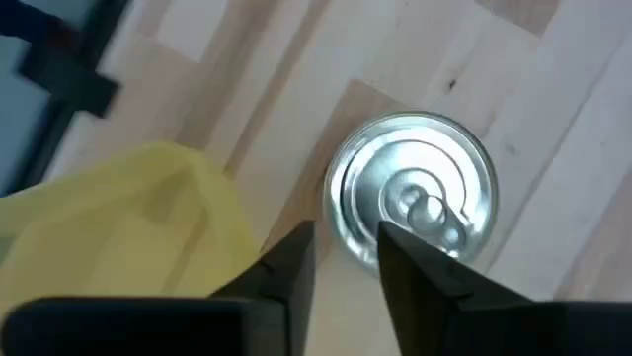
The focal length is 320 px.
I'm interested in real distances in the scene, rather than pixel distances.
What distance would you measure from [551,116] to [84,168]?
28.9cm

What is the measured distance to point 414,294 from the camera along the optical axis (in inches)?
2.93

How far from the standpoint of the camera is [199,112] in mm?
194

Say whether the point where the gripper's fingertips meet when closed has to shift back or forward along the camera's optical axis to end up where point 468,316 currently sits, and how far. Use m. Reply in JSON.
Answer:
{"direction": "back", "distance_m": 0.055}

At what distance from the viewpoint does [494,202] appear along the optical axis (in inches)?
7.38

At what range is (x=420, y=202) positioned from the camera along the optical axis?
0.183 meters

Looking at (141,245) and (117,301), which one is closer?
(117,301)

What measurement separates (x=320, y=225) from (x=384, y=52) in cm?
11.2

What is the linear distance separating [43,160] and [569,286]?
1.108 feet

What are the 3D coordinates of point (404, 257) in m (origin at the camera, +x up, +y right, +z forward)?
(-0.019, 0.022, 0.079)

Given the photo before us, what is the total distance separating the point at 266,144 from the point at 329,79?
0.180 feet

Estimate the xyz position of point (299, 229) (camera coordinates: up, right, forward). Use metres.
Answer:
(-0.015, -0.005, 0.096)

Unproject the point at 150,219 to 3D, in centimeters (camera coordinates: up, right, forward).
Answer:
(-2.5, -10.4, 19.9)

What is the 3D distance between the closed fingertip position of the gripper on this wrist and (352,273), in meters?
0.099

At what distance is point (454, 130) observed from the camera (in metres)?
0.185

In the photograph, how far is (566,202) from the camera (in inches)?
7.72

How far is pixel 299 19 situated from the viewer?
192mm

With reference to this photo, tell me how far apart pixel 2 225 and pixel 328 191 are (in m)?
0.202

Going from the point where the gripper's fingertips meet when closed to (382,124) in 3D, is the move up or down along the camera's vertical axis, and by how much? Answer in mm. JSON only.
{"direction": "up", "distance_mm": 50}

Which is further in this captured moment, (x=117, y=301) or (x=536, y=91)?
(x=536, y=91)

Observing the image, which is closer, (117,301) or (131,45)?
(117,301)

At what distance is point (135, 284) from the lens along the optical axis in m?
0.201

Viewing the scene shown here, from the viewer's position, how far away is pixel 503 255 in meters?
0.198

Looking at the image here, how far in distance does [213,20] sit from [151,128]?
0.247 feet

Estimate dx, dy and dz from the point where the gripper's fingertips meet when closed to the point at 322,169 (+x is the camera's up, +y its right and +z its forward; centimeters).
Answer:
(2.4, -0.7, 8.7)
